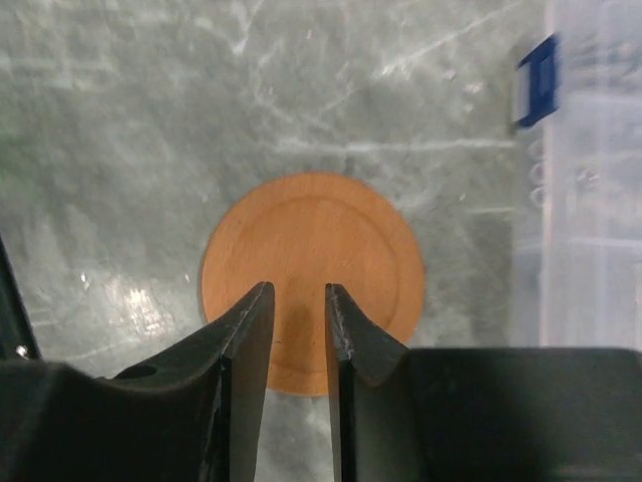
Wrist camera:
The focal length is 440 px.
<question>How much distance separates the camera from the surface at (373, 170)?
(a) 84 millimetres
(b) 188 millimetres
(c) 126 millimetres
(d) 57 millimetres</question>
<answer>b</answer>
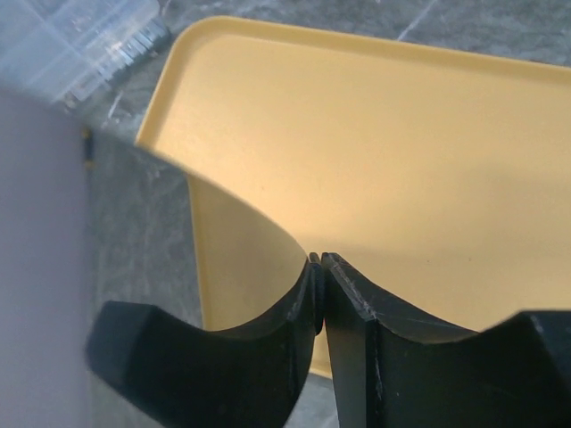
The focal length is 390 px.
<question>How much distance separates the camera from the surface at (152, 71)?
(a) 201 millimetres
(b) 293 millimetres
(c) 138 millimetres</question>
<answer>b</answer>
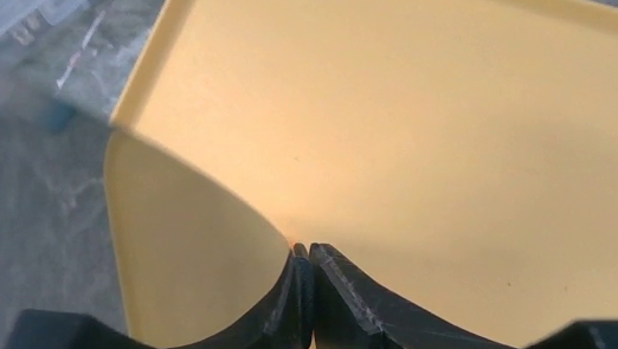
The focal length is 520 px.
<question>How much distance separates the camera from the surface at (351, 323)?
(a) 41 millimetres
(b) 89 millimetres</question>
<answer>b</answer>
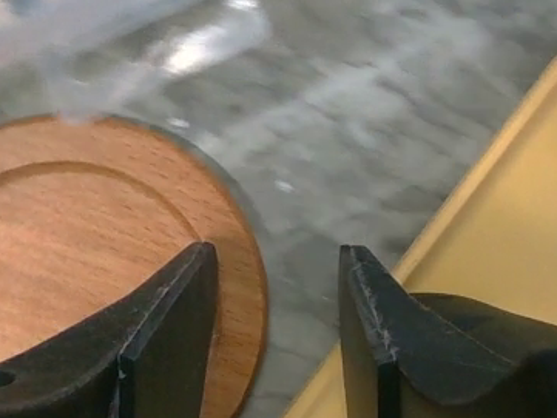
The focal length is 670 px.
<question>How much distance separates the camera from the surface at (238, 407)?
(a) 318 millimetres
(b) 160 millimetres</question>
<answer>b</answer>
